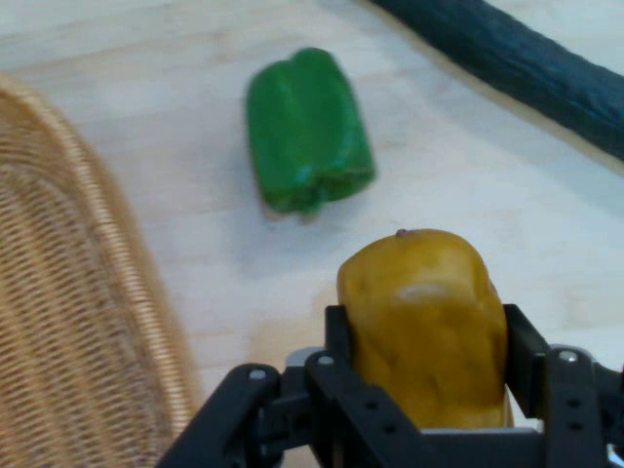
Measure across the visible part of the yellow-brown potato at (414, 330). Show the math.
Physical span ≈ 4.1 cm
Opposite edges: (353, 334), (506, 325)
Apparent span = sqrt((506 - 353)^2 + (334 - 325)^2) = 153 px
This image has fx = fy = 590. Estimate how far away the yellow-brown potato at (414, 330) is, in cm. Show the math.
Depth = focal length * physical span / apparent span = 590 * 4.1 / 153 = 15.8 cm
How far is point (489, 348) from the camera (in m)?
0.16
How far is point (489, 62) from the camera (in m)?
0.33
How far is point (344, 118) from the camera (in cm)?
28.8
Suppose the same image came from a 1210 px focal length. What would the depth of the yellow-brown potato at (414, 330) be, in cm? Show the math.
Depth = focal length * physical span / apparent span = 1210 * 4.1 / 153 = 32.4 cm
